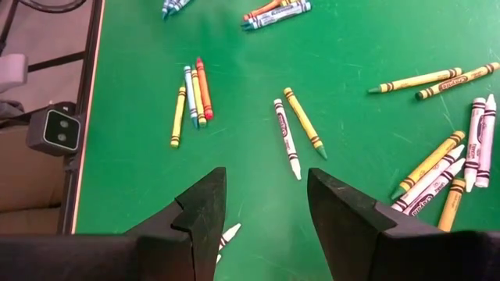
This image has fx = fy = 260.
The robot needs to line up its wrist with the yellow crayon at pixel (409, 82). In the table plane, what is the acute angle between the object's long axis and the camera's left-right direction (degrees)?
8°.
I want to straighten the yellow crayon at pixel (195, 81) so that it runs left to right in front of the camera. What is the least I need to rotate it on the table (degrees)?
77°.
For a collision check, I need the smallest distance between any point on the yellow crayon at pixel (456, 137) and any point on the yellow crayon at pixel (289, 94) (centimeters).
6.7 cm.
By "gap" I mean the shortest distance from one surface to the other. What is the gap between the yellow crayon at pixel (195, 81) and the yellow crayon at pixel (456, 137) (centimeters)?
20.4 cm.
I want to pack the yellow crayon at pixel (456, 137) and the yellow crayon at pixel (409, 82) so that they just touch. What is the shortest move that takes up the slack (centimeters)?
5.8 cm.
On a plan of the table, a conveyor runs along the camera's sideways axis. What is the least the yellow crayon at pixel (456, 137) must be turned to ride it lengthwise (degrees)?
40°.
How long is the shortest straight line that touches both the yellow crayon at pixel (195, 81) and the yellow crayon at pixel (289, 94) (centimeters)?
9.5 cm.
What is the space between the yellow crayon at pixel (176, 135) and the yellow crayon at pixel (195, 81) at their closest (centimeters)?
1.1 cm.
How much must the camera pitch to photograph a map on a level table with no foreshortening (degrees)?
24°.
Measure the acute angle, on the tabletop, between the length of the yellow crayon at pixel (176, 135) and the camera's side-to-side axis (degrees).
88°.
